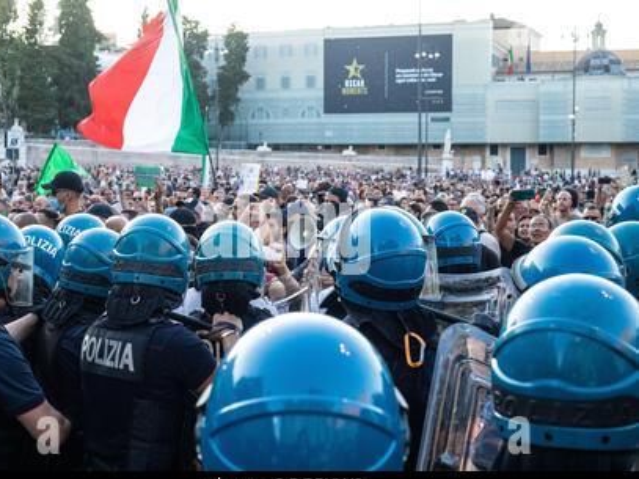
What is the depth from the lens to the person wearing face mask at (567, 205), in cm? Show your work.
Edge pixels: (565, 188), (565, 222)
Real size across the view ≈ 33.2 cm
Size in pixels = 222 - 188 = 34 px
Focal length ≈ 950 px
Depth = focal length · real size / size in pixels = 950 · 33.2 / 34 = 927.6 cm
